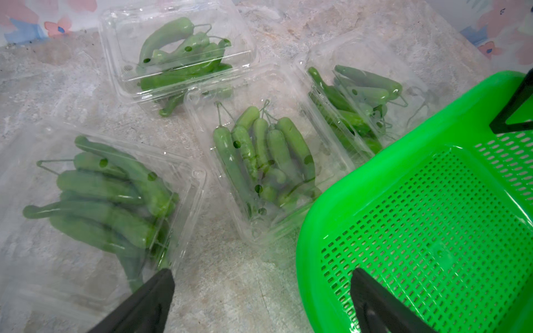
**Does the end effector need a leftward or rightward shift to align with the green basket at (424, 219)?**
right

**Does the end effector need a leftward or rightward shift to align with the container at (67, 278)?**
left

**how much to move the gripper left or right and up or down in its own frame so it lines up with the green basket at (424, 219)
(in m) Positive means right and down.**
(0.21, 0.07)

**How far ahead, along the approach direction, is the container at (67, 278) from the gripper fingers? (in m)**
0.06

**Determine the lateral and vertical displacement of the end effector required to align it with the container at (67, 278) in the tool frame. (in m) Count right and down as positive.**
(-0.19, 0.08)

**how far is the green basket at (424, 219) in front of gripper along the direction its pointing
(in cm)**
12

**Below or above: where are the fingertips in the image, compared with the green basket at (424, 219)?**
below

